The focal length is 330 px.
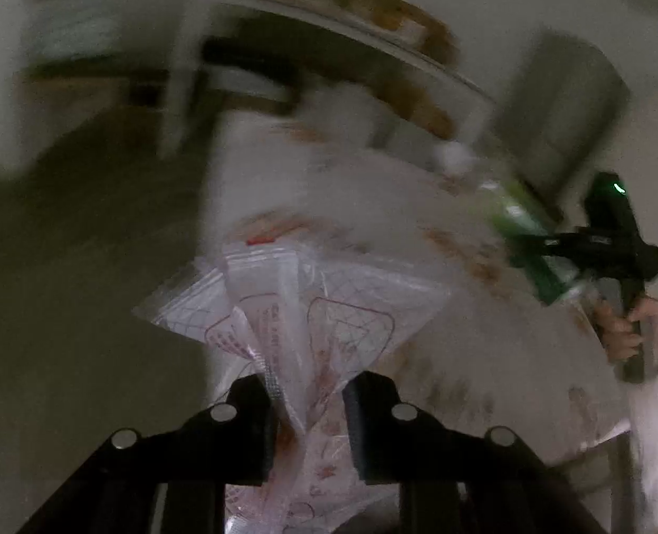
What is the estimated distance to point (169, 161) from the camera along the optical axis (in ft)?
3.526

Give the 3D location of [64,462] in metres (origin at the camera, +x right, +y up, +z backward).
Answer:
(-0.462, -0.348, -0.354)

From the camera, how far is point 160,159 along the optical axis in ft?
3.483

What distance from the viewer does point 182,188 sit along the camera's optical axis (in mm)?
993

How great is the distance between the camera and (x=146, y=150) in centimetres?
107.1

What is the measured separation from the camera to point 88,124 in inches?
41.74

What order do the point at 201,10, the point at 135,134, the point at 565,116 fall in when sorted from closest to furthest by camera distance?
the point at 201,10 < the point at 135,134 < the point at 565,116

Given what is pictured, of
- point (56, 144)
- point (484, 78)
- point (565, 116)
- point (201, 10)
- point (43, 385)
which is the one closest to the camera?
point (43, 385)

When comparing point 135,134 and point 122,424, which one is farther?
point 135,134

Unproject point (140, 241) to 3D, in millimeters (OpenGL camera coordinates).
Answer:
(-508, 73, -779)

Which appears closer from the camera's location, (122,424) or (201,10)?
(122,424)

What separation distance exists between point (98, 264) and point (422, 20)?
151.5 cm

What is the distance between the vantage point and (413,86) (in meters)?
1.729

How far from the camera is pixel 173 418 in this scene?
1.712 ft

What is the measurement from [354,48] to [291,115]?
2.459 feet

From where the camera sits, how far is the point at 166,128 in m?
0.980

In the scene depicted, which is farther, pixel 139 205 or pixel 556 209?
pixel 556 209

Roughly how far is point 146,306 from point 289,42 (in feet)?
5.207

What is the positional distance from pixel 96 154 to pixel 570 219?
256.8cm

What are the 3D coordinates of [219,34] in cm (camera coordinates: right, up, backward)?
(-47.6, 107.3, -115.2)

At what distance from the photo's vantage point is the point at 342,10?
43.77 inches

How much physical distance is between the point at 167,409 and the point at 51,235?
0.590 metres

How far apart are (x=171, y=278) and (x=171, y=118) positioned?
61.2 centimetres
